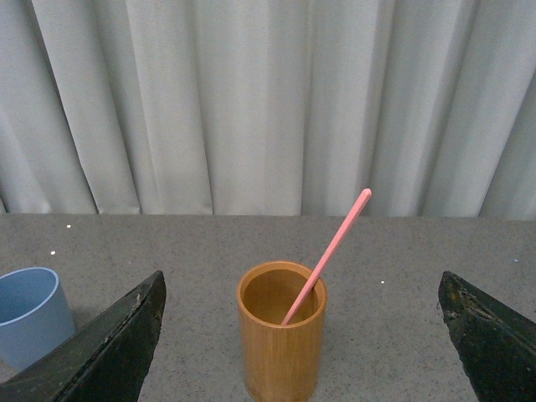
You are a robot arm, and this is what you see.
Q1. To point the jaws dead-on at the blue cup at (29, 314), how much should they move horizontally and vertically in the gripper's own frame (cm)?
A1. 23.4 left, 17.6 down

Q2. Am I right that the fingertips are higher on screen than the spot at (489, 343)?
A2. yes

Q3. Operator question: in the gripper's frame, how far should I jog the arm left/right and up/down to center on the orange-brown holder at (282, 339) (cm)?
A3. 0.3 right, 16.2 down

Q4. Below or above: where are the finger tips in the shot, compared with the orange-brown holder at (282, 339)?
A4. above

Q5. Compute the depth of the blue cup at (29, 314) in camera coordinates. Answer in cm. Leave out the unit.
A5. 31.1

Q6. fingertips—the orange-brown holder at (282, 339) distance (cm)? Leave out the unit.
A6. 19.3

